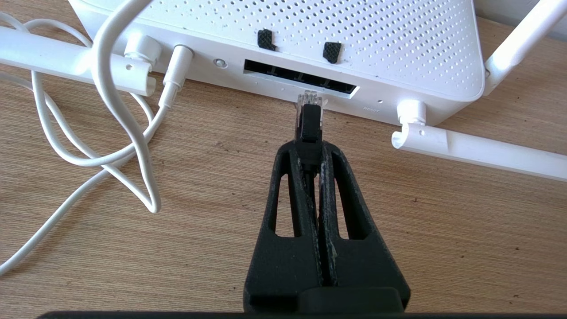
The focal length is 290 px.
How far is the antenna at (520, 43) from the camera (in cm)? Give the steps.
Actual size ~ 1.3 cm
Edge pixels: (510, 33), (528, 51)
Size in pixels = sqrt((528 - 510)**2 + (51 - 33)**2) = 25 px
Depth = focal length * actual size / size in pixels = 290 * 1.3 / 25 = 15.1 cm
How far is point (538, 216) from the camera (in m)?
0.171
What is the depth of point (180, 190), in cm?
13.4
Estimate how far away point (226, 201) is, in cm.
13.6
